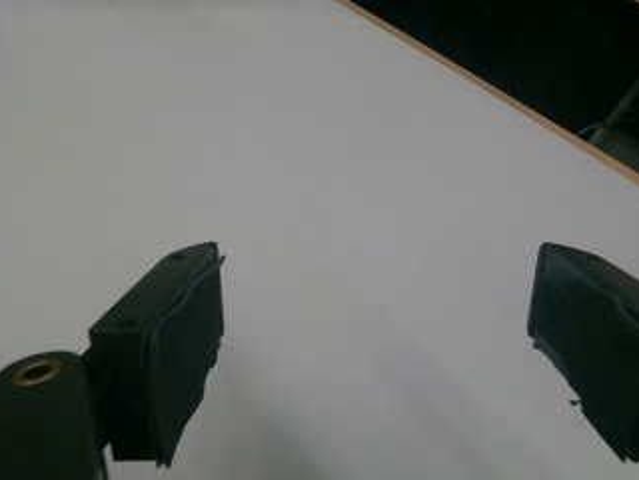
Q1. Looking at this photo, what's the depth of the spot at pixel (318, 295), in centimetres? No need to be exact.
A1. The spot at pixel (318, 295) sits about 18 centimetres away.

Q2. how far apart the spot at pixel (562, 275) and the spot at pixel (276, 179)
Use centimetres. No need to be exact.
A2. Best guess: 17 centimetres.

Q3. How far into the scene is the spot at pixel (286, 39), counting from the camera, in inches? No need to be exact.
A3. I'd say 15 inches.

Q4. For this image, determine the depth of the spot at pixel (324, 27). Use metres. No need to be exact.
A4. That's 0.44 metres.

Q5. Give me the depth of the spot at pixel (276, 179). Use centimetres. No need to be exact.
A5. Roughly 23 centimetres.

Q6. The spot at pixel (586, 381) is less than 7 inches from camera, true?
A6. Yes

